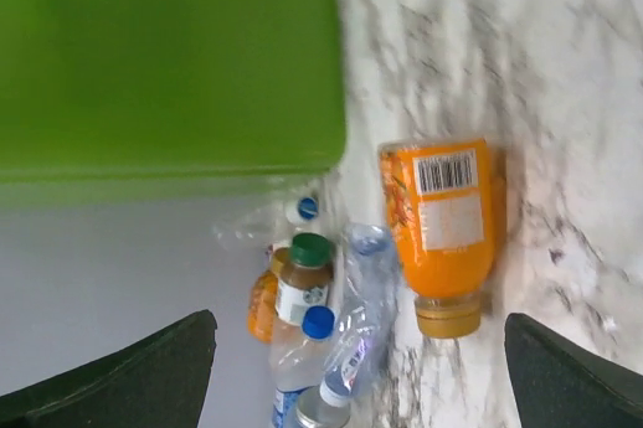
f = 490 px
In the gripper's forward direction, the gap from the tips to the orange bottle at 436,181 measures 12 cm.
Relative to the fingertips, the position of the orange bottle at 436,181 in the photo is higher.
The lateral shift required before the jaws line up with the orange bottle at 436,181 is 4 cm to the right.
